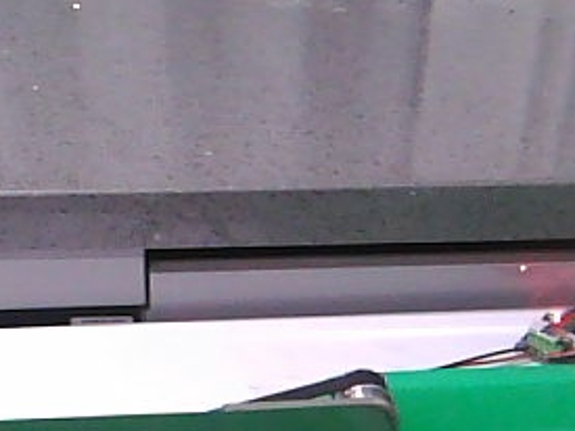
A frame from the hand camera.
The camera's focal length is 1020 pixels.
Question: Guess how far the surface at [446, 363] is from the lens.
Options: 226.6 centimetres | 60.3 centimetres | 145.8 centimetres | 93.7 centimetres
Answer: 60.3 centimetres

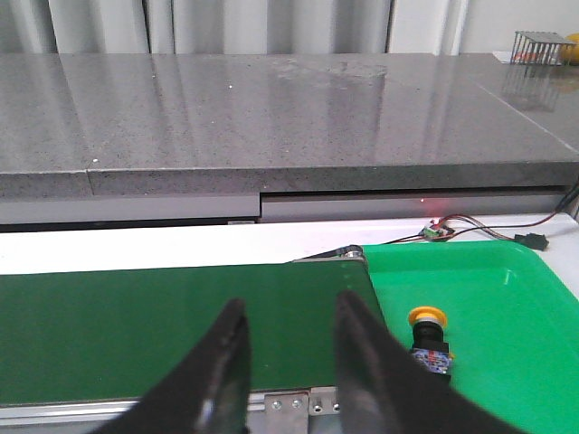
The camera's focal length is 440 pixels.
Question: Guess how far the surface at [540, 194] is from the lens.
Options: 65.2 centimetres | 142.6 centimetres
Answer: 65.2 centimetres

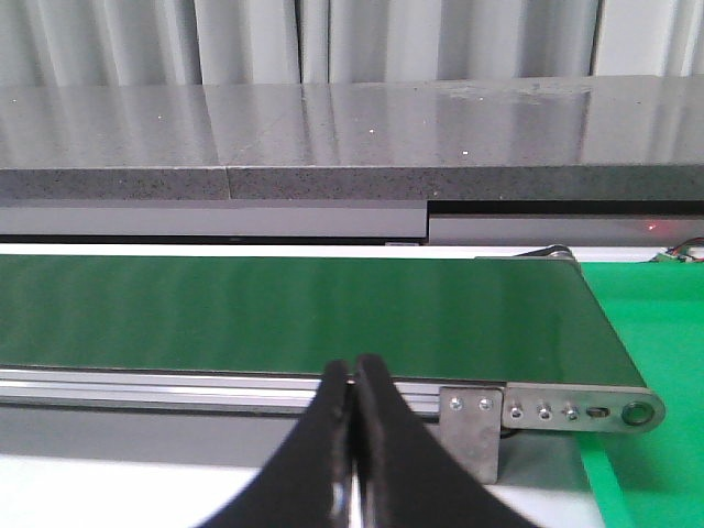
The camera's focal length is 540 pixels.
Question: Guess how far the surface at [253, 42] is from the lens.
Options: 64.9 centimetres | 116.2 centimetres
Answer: 116.2 centimetres

